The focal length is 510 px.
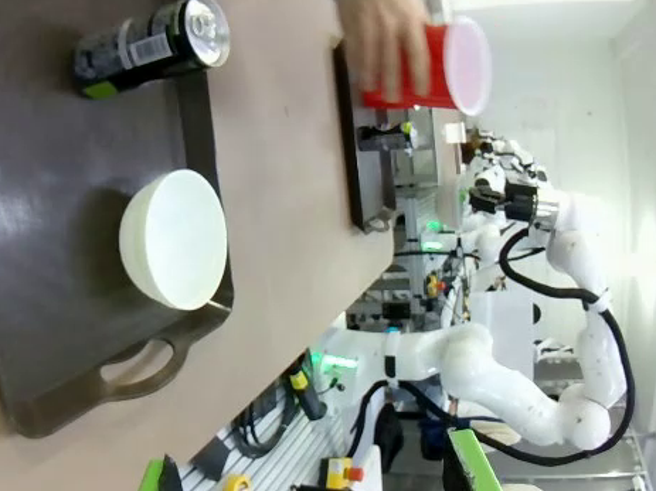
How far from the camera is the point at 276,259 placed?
2.251 feet

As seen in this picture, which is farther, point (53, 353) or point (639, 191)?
point (639, 191)

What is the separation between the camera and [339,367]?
44.71 inches

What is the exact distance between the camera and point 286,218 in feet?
2.36

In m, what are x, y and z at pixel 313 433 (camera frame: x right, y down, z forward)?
(-0.028, 0.439, 1.146)

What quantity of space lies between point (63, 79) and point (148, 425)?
1.024 ft

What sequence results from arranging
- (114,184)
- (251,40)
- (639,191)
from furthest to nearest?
1. (639,191)
2. (251,40)
3. (114,184)

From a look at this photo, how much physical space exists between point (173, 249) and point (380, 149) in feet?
2.38

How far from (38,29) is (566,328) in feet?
15.57

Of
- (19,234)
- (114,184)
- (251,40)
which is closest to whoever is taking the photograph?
(19,234)

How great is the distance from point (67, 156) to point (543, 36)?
4848 millimetres

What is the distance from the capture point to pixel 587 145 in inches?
176.86

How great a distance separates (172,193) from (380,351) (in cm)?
81.5

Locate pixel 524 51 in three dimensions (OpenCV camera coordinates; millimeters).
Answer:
(1927, -1868, 4500)

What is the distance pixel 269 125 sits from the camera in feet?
2.23

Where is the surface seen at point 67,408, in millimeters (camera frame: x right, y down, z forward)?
(-186, 117, 324)

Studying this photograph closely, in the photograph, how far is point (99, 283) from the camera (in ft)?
1.26

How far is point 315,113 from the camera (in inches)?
32.62

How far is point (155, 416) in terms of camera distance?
1.462ft

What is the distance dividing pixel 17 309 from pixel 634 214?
16.732 feet

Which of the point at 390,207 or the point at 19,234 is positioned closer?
the point at 19,234

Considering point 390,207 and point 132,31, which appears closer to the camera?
point 132,31

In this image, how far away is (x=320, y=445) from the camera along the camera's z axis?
1.18 meters
